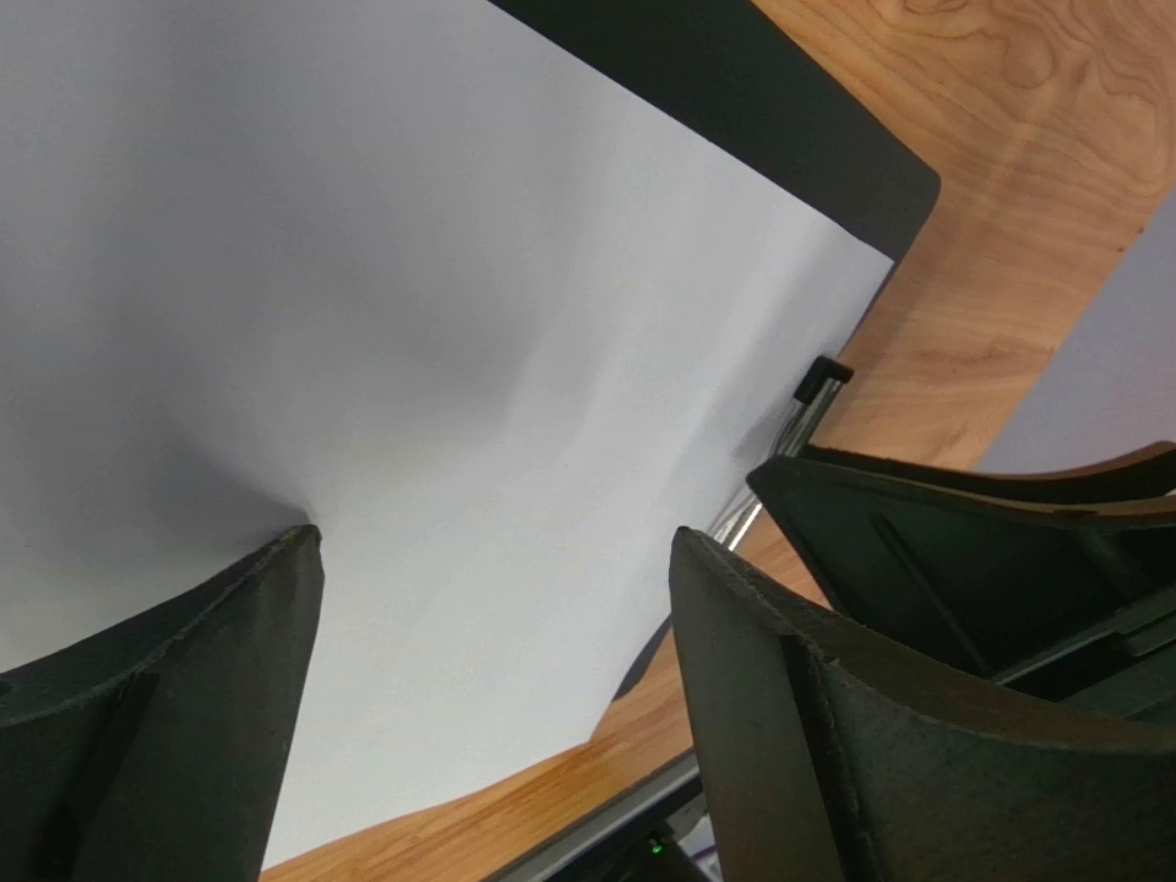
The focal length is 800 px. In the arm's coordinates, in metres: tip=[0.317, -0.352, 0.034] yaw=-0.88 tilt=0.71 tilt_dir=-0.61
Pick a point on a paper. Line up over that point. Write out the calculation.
Paper: pixel (192, 273)
Going straight down, the gripper lands at: (418, 484)
Gap right in the image: about -0.034 m
Gap up in the image: about 0.059 m
Image right, in the arm's axes = (cos(yaw), sin(yaw)) = (cos(-0.88), sin(-0.88)) = (0.637, -0.771)
Image up, in the arm's axes = (-sin(yaw), cos(yaw)) = (0.771, 0.637)
Move = gap right * image right + gap up * image up = -0.034 * (0.637, -0.771) + 0.059 * (0.771, 0.637) = (0.024, 0.064) m
Target = tip + move = (0.317, -0.352) + (0.024, 0.064) = (0.341, -0.288) m
Distance to move = sqrt(0.024^2 + 0.064^2) = 0.068 m
Lined up to begin with (within 0.02 m)? 0.068 >= 0.02, so no
